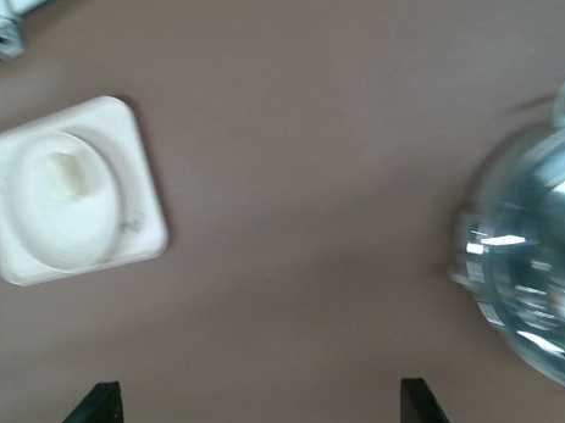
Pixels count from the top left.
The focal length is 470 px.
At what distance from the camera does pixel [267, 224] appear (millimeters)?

591 mm

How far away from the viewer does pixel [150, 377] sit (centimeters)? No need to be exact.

69 cm

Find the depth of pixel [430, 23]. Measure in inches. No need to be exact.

19 in

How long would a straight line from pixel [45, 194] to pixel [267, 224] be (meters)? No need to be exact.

0.34 m

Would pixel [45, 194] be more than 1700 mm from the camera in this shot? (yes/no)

no

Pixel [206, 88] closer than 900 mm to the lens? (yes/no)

yes

